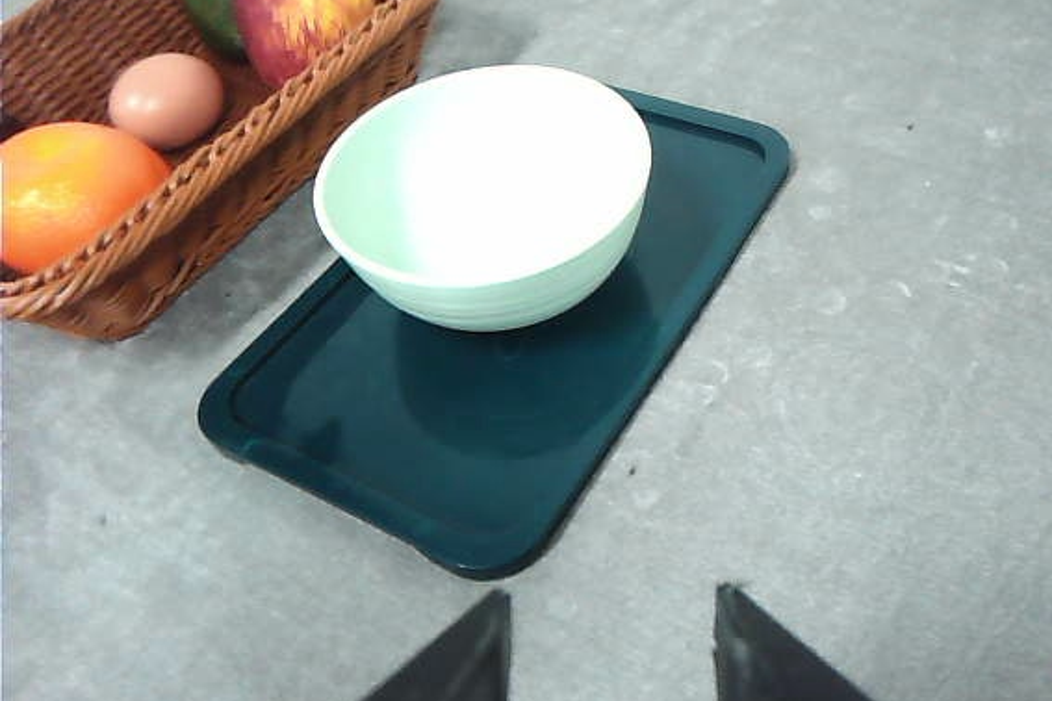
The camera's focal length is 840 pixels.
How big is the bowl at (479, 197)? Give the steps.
Physical size ≈ 12.7 cm
Edge pixels: (314, 198), (642, 198)
Size in the image = 642 - 314 = 328 px
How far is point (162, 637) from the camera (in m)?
0.296
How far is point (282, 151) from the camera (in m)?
0.404
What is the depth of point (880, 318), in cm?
35.3
